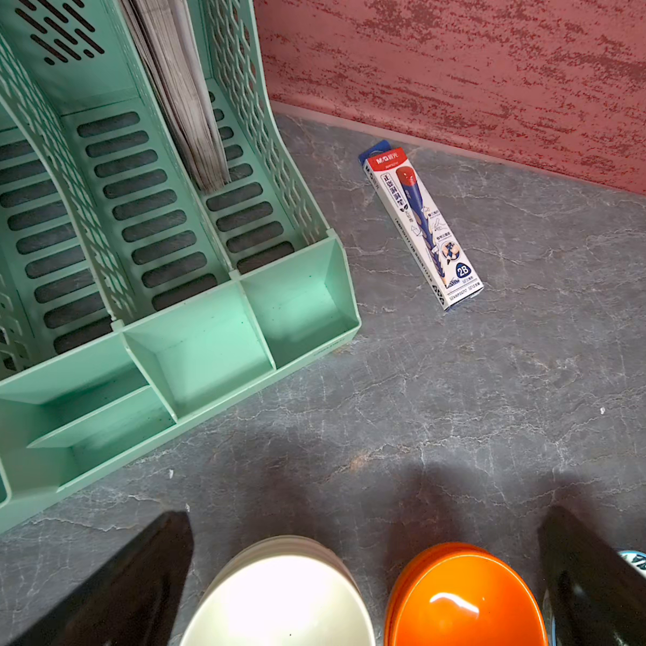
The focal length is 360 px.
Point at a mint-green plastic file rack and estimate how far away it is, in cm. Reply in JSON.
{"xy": [171, 324], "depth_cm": 26.1}
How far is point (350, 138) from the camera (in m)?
0.428
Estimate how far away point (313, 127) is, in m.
0.423
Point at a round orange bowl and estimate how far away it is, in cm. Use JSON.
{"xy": [462, 599], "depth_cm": 27.9}
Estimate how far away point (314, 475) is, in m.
0.318
